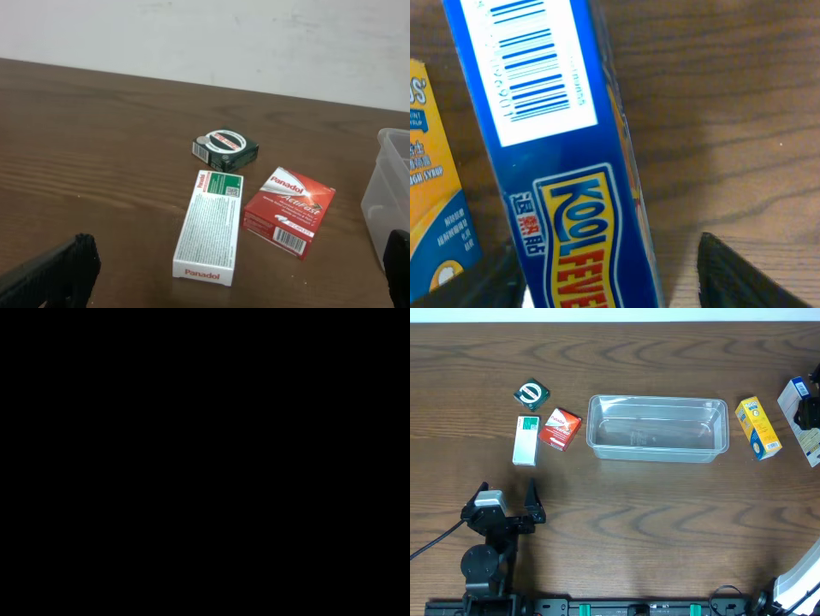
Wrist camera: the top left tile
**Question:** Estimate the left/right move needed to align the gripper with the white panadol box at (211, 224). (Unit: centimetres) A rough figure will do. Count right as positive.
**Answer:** -2

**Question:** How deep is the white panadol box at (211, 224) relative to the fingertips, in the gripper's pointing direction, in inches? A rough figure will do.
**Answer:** 6

